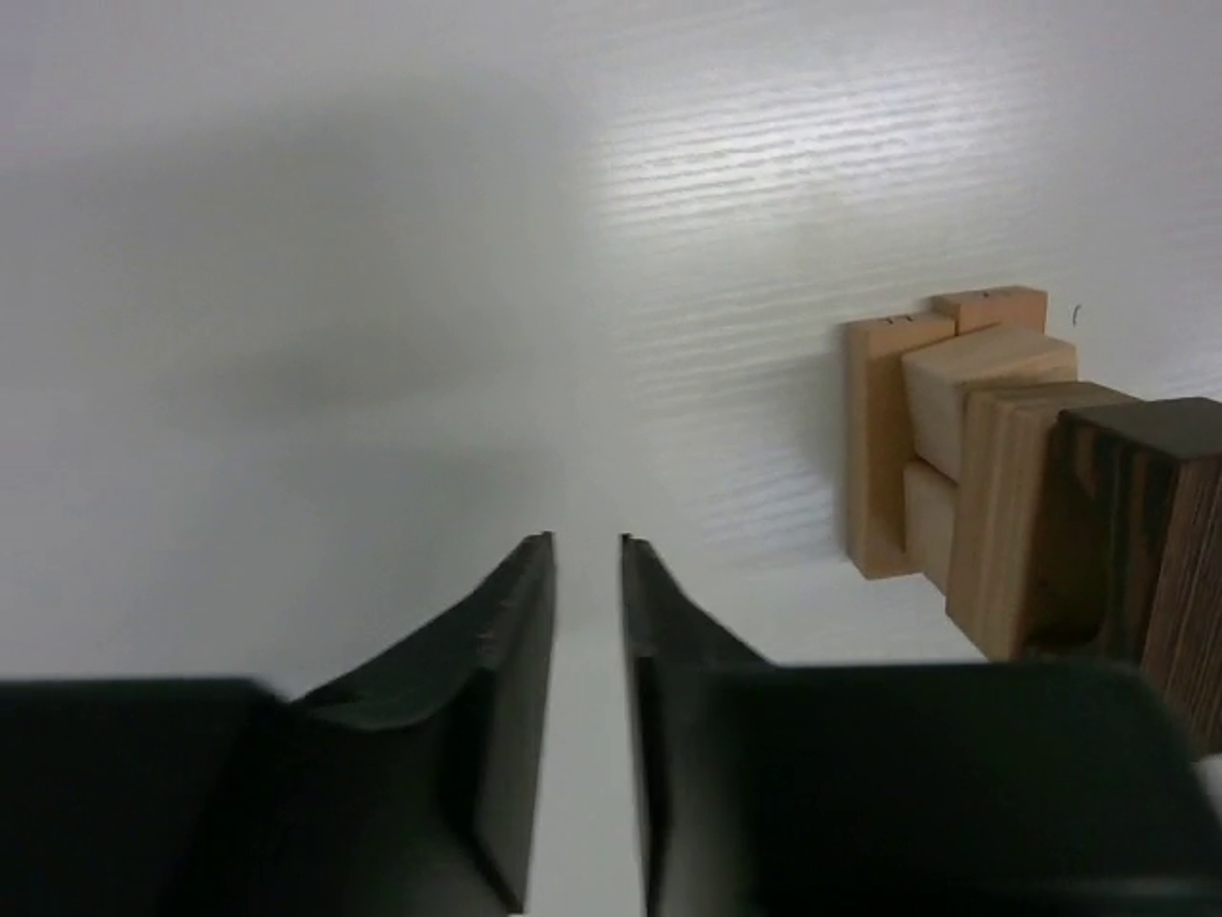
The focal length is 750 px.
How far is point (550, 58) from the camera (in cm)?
18.0
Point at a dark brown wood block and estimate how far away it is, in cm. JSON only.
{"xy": [1142, 459], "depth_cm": 12.1}
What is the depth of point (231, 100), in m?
0.178
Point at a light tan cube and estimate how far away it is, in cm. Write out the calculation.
Pixel: (1003, 354)
Edges: (913, 432), (1032, 331)
Size in the image = √((1032 - 913)² + (432 - 331)²) = 156 px
True size ≈ 3.7 cm
Distance from the camera = focal length · true size / size in the image = 750 · 3.7 / 156 = 17.8 cm
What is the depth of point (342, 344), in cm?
19.9
